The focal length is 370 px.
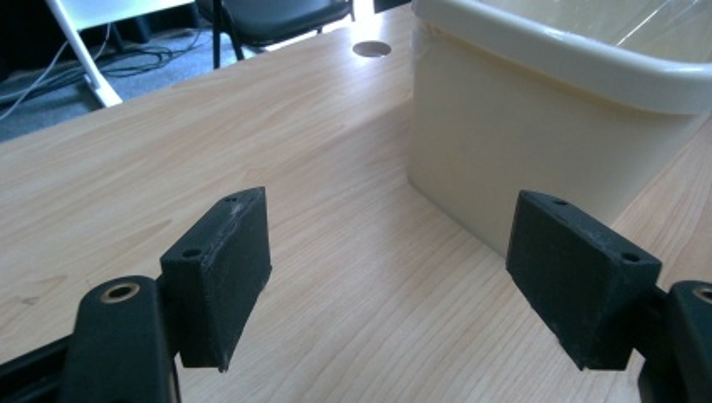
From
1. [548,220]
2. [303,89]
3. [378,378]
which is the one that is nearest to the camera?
[548,220]

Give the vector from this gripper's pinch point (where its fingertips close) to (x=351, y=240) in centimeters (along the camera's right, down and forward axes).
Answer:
(-1.3, 2.0, 14.6)

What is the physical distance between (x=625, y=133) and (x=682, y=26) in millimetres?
141

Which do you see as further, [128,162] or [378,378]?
[128,162]

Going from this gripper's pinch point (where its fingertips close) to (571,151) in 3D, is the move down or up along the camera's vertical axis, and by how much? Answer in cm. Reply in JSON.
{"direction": "up", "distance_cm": 3.2}

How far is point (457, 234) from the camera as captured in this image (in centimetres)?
26.4

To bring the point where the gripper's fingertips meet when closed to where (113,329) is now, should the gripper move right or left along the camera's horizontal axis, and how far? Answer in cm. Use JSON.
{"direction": "left", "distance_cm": 4.7}

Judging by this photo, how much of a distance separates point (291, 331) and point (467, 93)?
6.75 inches

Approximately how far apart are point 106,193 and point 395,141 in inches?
9.68

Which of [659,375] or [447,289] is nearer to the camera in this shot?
[659,375]

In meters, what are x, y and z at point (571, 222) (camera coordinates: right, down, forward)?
(0.048, 0.005, 0.081)

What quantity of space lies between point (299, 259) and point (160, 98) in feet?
0.88

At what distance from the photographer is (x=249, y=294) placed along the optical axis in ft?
0.29

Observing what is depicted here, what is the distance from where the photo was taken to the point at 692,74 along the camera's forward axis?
0.431 ft

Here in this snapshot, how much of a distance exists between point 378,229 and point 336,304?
0.218ft

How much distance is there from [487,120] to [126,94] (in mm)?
1712

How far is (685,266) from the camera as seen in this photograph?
0.25m

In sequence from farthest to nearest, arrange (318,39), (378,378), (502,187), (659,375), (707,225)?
(318,39) > (707,225) > (502,187) > (378,378) > (659,375)

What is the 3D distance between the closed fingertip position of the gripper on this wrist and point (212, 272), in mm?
58

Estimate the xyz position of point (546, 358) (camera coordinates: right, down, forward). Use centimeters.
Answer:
(10.7, 8.8, 20.3)

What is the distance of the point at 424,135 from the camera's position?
0.26 m

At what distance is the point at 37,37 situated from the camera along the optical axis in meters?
1.55

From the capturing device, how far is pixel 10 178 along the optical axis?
0.992ft

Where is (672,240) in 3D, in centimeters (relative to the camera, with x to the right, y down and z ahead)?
(22.8, 2.8, 26.1)

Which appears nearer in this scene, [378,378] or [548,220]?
[548,220]

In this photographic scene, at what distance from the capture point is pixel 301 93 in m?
0.40

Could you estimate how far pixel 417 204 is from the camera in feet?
0.93
